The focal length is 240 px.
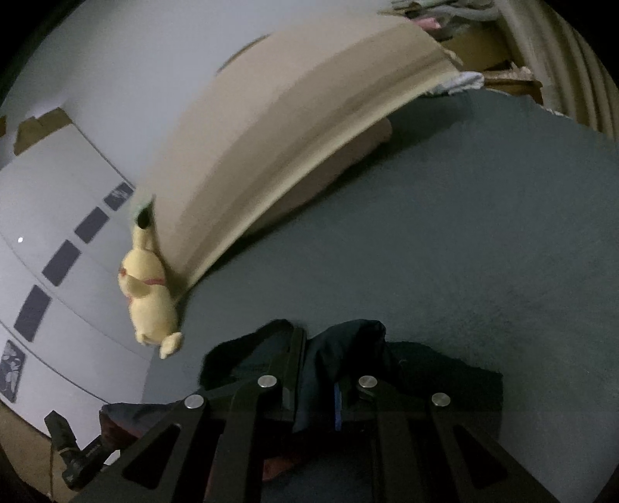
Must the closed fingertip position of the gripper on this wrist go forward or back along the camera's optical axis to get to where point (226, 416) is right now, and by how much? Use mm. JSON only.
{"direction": "back", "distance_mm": 64}

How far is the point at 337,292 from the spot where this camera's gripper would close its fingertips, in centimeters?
19.3

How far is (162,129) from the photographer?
122.4cm

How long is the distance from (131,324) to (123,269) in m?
0.89

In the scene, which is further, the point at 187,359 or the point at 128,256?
the point at 128,256

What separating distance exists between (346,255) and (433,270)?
140 millimetres

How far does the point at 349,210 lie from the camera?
423mm

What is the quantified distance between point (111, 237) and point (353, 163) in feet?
5.39

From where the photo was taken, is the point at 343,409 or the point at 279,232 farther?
the point at 279,232

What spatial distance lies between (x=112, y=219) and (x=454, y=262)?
192.3cm

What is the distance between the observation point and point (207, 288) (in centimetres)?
61.2

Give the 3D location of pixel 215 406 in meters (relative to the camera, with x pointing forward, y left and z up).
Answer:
(0.071, 0.035, -0.049)

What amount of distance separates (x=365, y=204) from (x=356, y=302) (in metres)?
0.20

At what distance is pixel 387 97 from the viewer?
328 mm

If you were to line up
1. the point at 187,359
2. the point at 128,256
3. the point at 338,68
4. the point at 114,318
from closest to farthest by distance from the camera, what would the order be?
the point at 338,68
the point at 187,359
the point at 128,256
the point at 114,318

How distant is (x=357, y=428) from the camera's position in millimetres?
67

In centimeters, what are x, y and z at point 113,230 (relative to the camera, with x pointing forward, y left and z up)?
(122.4, 140.5, 29.1)

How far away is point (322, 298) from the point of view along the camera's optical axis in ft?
1.08

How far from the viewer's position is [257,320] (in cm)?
39.0

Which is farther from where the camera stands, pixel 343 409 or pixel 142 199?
pixel 142 199

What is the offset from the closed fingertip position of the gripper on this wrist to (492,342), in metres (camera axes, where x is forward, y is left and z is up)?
(0.030, -0.158, -0.027)

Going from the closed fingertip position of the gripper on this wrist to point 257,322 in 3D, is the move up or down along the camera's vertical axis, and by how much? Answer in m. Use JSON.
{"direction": "down", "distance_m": 0.049}

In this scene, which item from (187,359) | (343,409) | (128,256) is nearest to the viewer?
(343,409)

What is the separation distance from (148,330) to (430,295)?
2.115 ft

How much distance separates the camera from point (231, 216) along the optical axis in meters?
0.52

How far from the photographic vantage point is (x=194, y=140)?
476 mm

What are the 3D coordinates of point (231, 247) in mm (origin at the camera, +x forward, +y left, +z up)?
(681, 241, 73)
